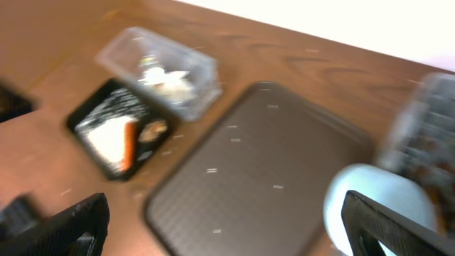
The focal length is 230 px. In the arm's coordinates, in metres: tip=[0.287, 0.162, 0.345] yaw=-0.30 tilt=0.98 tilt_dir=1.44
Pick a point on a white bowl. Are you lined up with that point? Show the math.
White bowl: at (387, 188)
Spot straight below the gripper: (274, 250)
Offset right in the image ≈ 0.137 m
Offset up in the image ≈ 0.054 m
Image right, in the arm's axes = (cos(yaw), sin(yaw)) = (cos(-0.30), sin(-0.30)) = (0.955, -0.296)
Image up, in the arm's axes = (-sin(yaw), cos(yaw)) = (0.296, 0.955)
Move = offset right · image right + offset up · image up = 0.137 · (0.955, -0.296) + 0.054 · (0.296, 0.955) = (0.147, 0.011) m
New position = tip + move = (0.287, 0.162) + (0.147, 0.011) = (0.434, 0.173) m
Distance to move = √(0.147² + 0.011²) = 0.147 m
Lined up (within 0.02 m)? 0.147 ≥ 0.02, so no
